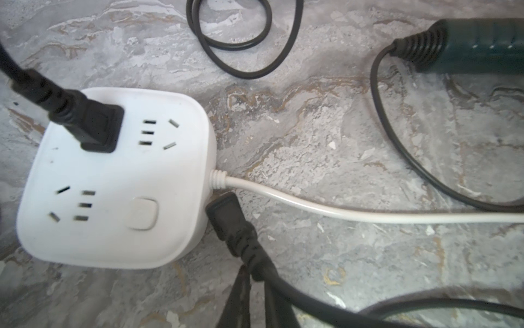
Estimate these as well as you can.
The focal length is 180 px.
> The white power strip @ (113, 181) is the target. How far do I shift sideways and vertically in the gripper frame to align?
Left: 77 mm and up: 37 mm.
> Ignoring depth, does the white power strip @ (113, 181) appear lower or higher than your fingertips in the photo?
Higher.
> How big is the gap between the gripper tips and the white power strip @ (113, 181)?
89 mm.
